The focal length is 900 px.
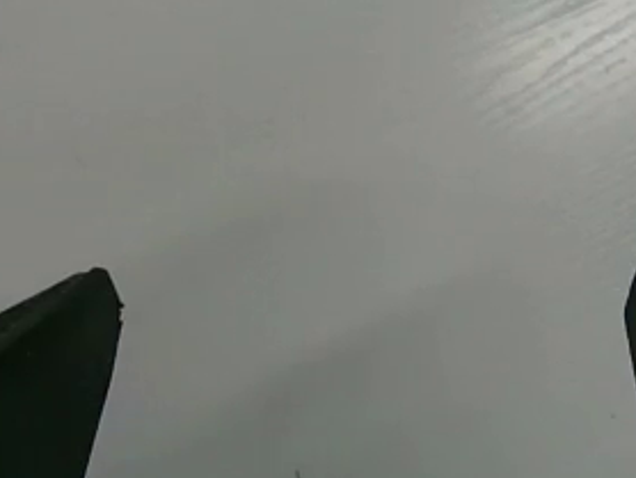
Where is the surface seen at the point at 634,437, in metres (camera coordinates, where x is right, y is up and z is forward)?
(0.106, -0.067, 0.295)

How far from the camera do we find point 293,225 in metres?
0.303

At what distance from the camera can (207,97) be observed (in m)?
0.302

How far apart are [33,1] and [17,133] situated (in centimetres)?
4.5

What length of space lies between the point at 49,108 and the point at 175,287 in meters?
0.073

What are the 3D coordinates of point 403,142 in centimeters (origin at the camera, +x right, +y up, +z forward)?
(2.9, 3.2, 29.5)

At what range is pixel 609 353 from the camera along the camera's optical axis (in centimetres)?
29.3

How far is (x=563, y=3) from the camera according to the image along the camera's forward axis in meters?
0.284

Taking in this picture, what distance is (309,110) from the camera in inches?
11.73

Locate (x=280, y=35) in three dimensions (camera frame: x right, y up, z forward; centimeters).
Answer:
(-1.2, 6.8, 29.7)

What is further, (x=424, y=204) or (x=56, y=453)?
(x=424, y=204)

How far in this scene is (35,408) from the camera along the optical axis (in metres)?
0.124

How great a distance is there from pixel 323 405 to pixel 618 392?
99mm

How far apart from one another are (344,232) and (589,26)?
4.16 inches

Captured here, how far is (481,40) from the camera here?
11.35 inches

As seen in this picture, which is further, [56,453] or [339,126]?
[339,126]

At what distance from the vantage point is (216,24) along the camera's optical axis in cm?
29.9

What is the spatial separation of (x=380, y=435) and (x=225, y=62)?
13.5 centimetres

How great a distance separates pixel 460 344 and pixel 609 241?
0.197ft

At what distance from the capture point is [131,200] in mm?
309
